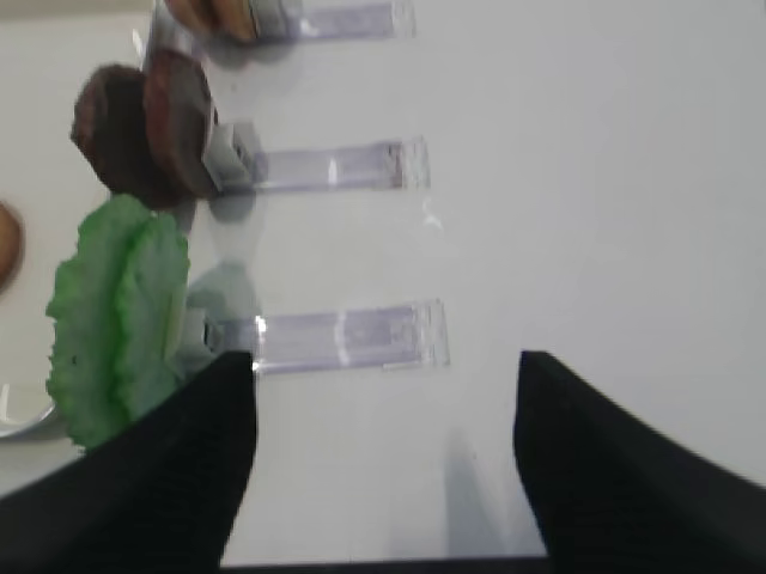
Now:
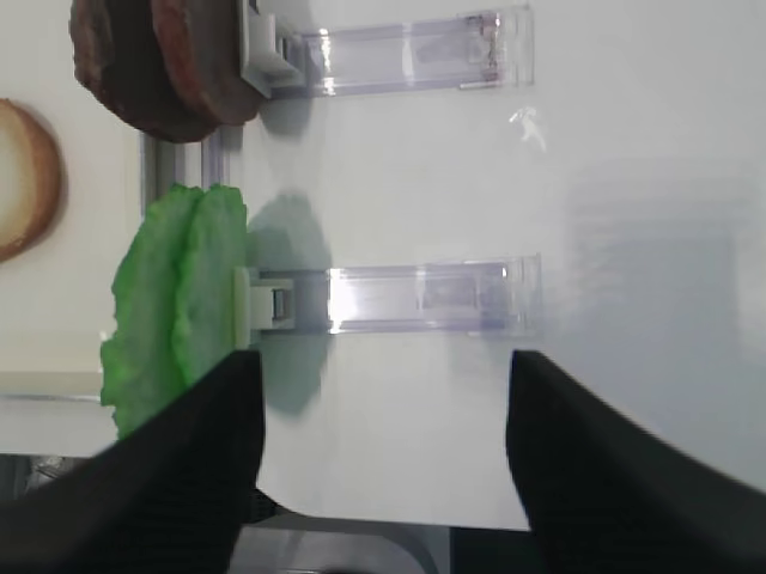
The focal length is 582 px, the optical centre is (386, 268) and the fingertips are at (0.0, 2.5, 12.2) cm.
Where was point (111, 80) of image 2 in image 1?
[98, 142]
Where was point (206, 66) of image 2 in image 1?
[177, 134]
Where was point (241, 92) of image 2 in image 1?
[199, 170]
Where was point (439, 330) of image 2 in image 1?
[357, 368]
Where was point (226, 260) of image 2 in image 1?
[169, 275]
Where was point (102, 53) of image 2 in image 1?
[97, 119]
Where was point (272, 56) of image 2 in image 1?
[228, 151]
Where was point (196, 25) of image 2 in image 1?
[175, 105]
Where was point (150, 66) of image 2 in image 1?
[130, 140]
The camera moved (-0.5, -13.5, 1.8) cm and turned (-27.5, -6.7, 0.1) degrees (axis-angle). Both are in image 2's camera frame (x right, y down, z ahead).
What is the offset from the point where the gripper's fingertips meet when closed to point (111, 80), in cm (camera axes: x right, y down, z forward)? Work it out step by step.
In image 1: (98, 142)
Lens distortion: small
Without the rotation = (98, 142) rotated by (27.5, 6.7, -0.1) degrees = (117, -195)
Disparity in y = -195 - 80 = -275 px
Pixels from centre = -195 - 268 = -463 px
Depth = (focal length * move down - pixels from centre * move ahead) / disparity = (582 * (-13.5) - (-463) * 1.8) / (-275) = (-7857 - (-833.4)) / (-275) = -7023.6 / (-275) = 25.5 cm
Right of the camera: about -11.9 cm
Down from the camera: about -8.2 cm
Offset = (right, down, depth) - fingertips = (-11.9, -8.2, 25.5) - (0.0, 2.5, 12.2) = (-11.9, -10.7, 13.3) cm
Between the fingers? no
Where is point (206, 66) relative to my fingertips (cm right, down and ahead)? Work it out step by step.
In image 1: (177, 134)
Lens distortion: small
Without the rotation = (177, 134) rotated by (27.5, 6.7, -0.1) degrees = (206, -214)
Disparity in y = -214 - 66 = -280 px
Pixels from centre = -214 - 268 = -482 px
Depth = (focal length * move down - pixels from centre * move ahead) / disparity = (582 * (-13.5) - (-482) * 1.8) / (-280) = (-7857 - (-867.6)) / (-280) = -6989.4 / (-280) = 25.0 cm
Right of the camera = (x - centre x) * depth / focal length = (206 - 386) * 25.0 / 582 = -7.7 cm
Down from the camera = (y - centre y) * depth / focal length = (66 - 268) * 25.0 / 582 = -8.7 cm
Offset = (right, down, depth) - fingertips = (-7.7, -8.7, 25.0) - (0.0, 2.5, 12.2) = (-7.7, -11.2, 12.8) cm
Between the fingers? no
